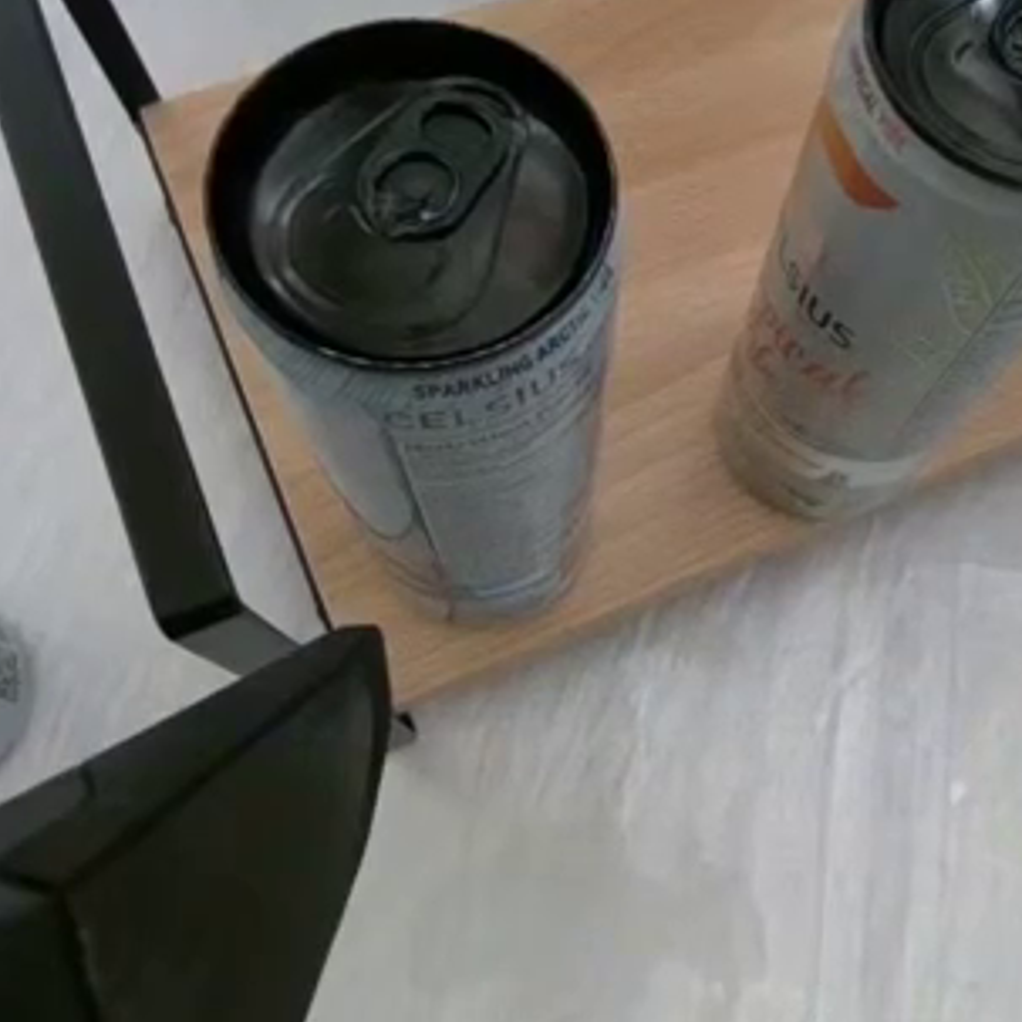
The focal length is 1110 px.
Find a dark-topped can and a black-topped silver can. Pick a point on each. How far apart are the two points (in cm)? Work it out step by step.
Dark-topped can: pixel (1016, 99), depth ≈ 16.2 cm
Black-topped silver can: pixel (409, 193), depth ≈ 14.8 cm
Offset in the image plane ≈ 8.8 cm
Depth offset = 16.2 - 14.8 = 1.4 cm
Distance = sqrt(offset in the image plane^2 + depth offset^2) = sqrt(8.8^2 + 1.4^2) = 8.9 cm
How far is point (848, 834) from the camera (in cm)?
31.6
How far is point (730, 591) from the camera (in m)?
0.335
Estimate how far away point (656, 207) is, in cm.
32.1
